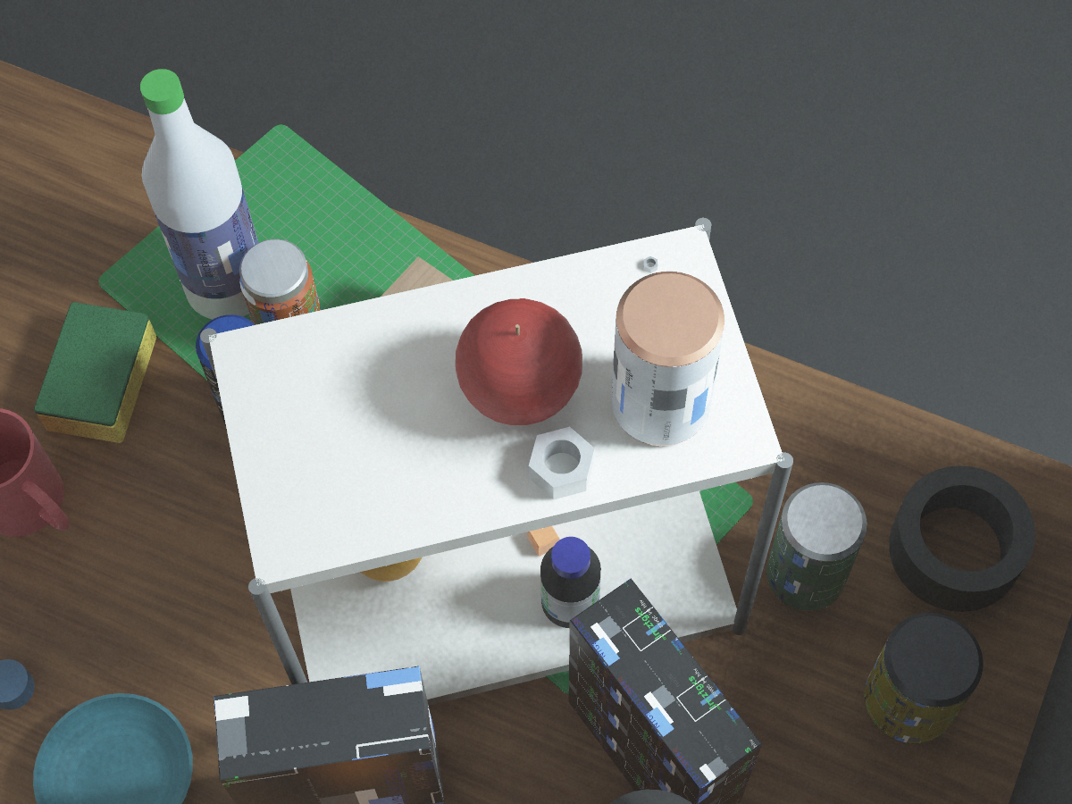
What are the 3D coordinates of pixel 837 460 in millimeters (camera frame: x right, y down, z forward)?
(260, 50, 1543)

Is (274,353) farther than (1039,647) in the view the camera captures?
No

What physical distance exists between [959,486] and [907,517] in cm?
5.5

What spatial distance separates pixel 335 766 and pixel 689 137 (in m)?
1.387

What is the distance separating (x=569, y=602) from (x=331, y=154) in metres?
1.176

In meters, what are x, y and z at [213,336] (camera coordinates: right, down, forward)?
(-0.220, -0.045, 1.220)

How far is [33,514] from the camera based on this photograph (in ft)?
4.912

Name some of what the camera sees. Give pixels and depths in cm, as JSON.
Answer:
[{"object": "jar", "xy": [277, 281], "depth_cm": 148.6}, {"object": "mug", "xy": [31, 485], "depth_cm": 144.9}]

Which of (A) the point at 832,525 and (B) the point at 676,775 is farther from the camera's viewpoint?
(A) the point at 832,525

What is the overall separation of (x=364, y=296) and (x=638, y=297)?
0.573 meters

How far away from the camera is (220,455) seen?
1552 mm

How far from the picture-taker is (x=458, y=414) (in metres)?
1.192

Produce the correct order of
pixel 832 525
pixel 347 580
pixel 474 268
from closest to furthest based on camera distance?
pixel 832 525 < pixel 347 580 < pixel 474 268

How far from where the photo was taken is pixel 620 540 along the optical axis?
1494mm

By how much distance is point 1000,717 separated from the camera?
1.441 metres

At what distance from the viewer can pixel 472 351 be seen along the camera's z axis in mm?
1138

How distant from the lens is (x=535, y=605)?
4.822 ft

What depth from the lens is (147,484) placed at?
1541mm
